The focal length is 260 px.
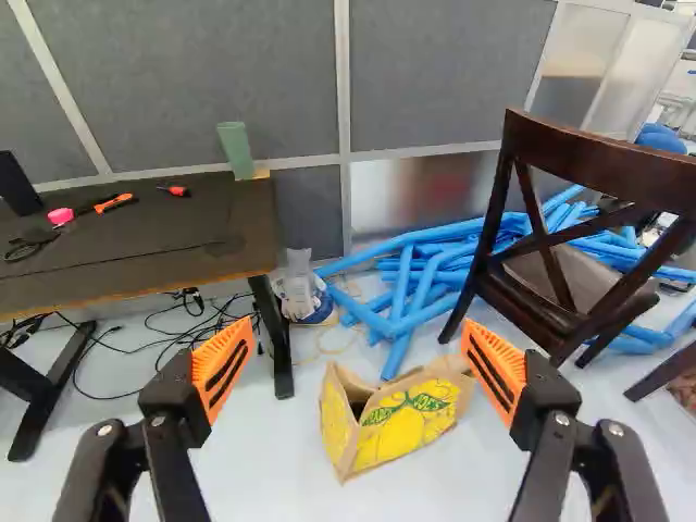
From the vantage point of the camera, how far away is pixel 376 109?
107.3 cm

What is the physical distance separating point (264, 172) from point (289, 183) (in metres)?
0.157

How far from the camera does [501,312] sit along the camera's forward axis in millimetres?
833

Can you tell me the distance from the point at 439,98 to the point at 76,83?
4.283ft

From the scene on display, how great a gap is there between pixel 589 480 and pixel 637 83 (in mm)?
2046

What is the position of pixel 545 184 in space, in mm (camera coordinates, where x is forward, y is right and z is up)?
(1494, 1085, 502)

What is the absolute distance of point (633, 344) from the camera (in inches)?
42.91

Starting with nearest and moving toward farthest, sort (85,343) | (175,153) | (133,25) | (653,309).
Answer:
(133,25)
(175,153)
(85,343)
(653,309)

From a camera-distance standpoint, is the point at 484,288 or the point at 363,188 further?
the point at 363,188

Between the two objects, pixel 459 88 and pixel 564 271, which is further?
pixel 459 88

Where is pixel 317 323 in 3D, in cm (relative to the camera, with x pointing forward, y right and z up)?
(121.4, -19.4, -24.7)

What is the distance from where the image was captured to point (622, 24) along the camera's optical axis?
107.0 centimetres

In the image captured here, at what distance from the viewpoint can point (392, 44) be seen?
95.6 centimetres

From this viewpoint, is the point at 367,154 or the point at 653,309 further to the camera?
the point at 653,309

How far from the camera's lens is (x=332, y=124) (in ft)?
3.512

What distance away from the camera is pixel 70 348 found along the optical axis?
1.101 metres

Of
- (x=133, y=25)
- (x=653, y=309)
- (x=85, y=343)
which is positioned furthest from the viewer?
(x=653, y=309)

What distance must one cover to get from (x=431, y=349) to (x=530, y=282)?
0.551 metres

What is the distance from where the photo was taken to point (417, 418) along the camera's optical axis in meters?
0.800

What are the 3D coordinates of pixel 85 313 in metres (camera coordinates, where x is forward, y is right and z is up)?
(1.231, -1.329, -0.210)

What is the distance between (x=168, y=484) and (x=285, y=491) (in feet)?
3.089

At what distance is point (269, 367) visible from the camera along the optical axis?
3.568 feet

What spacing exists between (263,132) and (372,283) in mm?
881
